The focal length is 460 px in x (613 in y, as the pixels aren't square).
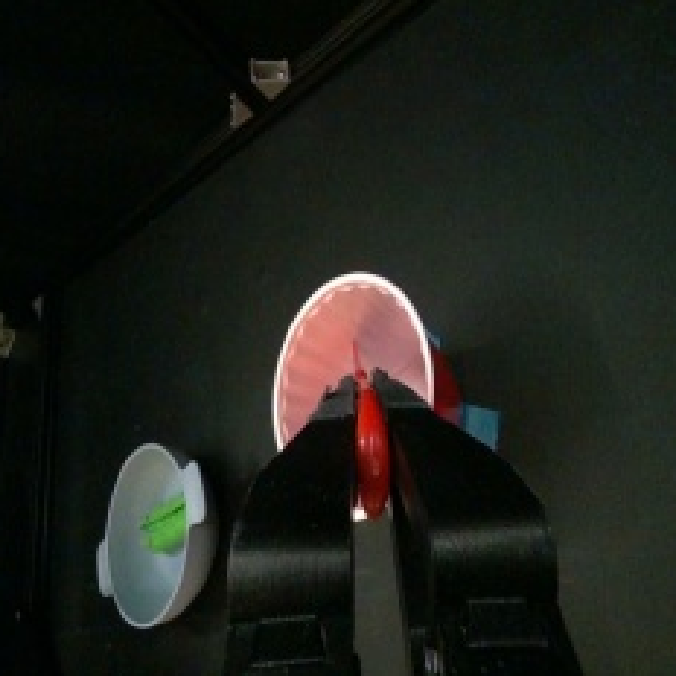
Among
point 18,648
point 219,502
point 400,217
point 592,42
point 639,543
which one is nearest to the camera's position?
point 639,543

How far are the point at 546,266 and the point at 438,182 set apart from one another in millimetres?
95

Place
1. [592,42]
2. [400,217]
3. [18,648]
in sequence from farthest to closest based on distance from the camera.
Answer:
1. [18,648]
2. [400,217]
3. [592,42]

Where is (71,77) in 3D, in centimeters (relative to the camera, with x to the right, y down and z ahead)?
(-23.3, -17.1, 39.9)

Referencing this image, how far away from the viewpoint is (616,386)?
26.0cm

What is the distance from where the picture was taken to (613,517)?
0.252 metres

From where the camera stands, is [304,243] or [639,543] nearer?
[639,543]

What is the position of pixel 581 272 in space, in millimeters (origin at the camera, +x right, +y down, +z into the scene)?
(150, -30, 279)

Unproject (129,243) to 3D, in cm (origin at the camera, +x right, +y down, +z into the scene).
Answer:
(-26.4, -9.0, 58.0)

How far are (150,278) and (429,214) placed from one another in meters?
0.350

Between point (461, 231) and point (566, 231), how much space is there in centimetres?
7.0

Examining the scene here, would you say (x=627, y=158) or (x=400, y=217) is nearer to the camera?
(x=627, y=158)

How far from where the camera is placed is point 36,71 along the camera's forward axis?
39.0 cm

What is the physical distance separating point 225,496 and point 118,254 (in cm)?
31.2

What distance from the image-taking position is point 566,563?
26.1 centimetres

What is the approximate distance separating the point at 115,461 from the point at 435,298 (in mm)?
405

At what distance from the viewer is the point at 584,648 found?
0.250m

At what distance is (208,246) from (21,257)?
29.6 cm

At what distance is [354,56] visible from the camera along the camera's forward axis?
40.5 cm

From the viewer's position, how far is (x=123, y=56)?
0.392 m

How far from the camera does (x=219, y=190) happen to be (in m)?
0.488

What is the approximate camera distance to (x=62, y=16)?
35.6 centimetres

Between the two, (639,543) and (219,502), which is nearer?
(639,543)
